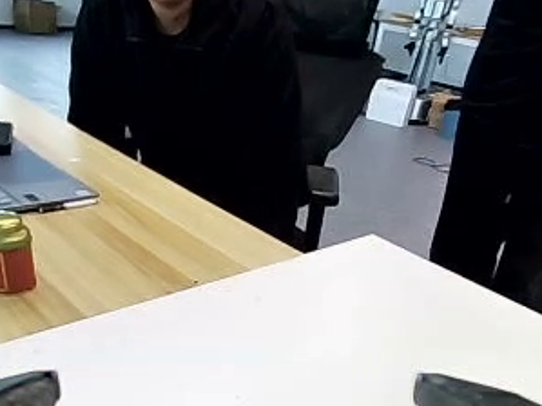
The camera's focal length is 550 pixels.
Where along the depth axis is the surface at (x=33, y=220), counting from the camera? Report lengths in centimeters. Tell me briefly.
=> 68.9 centimeters or so.
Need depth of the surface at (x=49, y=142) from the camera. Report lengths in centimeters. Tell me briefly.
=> 98.5 centimeters.
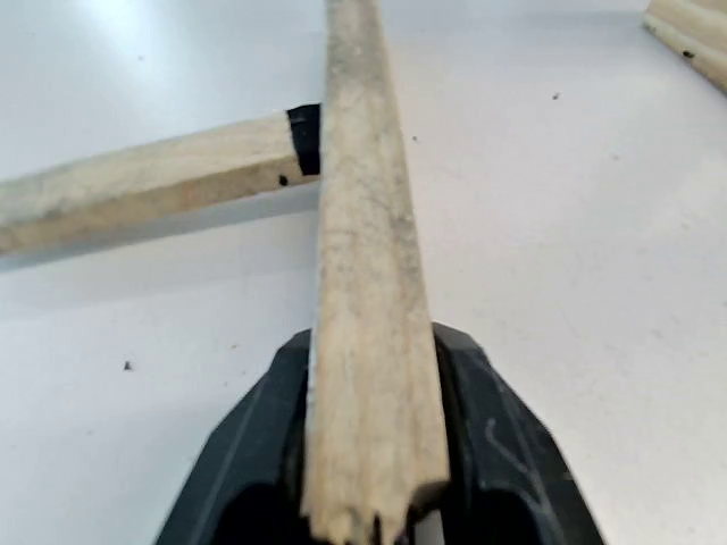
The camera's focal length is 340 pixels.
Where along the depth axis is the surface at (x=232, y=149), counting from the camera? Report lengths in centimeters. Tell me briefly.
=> 11.2 centimeters or so.
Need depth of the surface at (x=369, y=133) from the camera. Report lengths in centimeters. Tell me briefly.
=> 9.6 centimeters.
